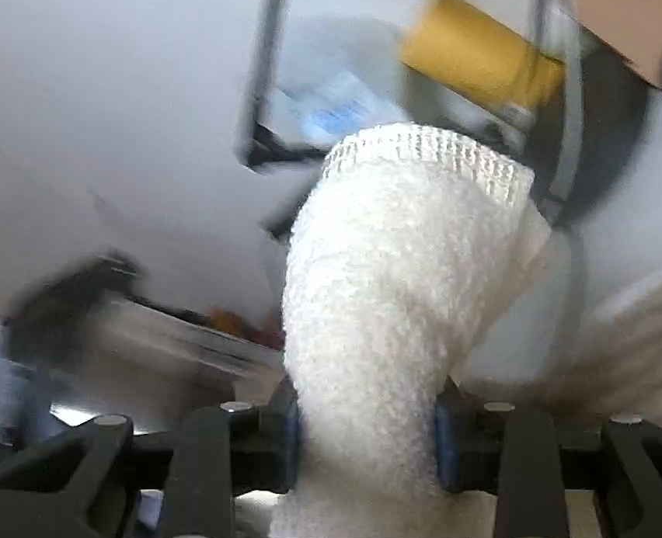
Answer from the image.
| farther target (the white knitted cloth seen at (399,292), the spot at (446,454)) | The white knitted cloth seen at (399,292). |
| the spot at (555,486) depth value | 71 mm. |
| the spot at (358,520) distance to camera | 96 mm. |
